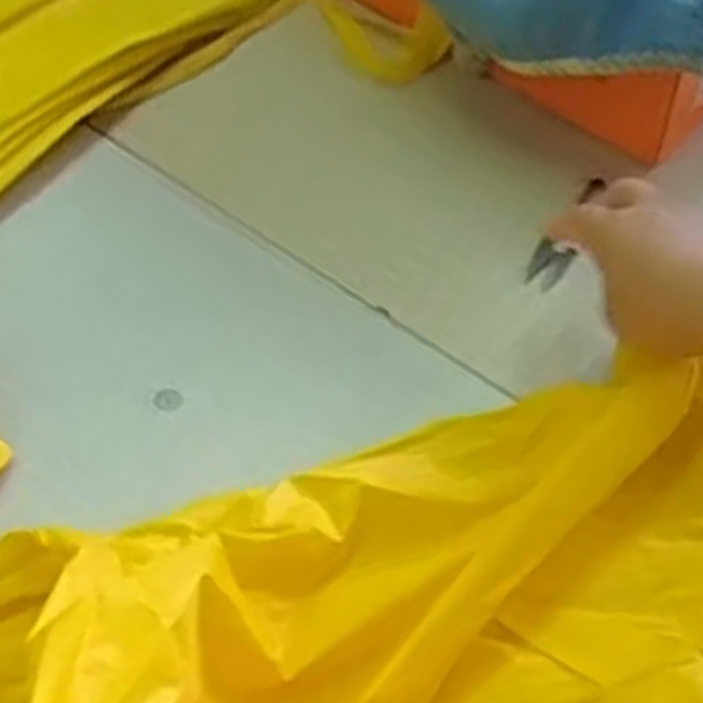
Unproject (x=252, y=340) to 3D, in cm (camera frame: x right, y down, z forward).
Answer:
(-5.2, -0.5, 64.6)

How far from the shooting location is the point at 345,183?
2.388ft

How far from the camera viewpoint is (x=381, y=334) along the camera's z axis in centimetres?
65.4

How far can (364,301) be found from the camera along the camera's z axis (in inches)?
26.36

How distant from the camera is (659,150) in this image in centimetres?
73.5

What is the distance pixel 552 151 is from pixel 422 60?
4.22 inches

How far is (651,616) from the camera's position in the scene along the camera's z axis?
1.749ft

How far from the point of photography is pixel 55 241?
69.6cm

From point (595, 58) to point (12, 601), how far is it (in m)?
0.419

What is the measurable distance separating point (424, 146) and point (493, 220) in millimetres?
75

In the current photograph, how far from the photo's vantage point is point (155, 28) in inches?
29.97

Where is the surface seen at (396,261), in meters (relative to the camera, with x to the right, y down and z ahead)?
(0.027, -0.051, 0.690)

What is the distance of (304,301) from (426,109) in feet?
0.594

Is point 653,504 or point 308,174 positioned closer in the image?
point 653,504

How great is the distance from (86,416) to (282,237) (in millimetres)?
162

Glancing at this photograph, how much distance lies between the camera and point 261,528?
504 millimetres

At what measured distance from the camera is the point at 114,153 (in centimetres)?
73.9

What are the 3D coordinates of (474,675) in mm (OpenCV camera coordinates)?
(56, 149, 525)

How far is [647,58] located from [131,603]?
40.4cm
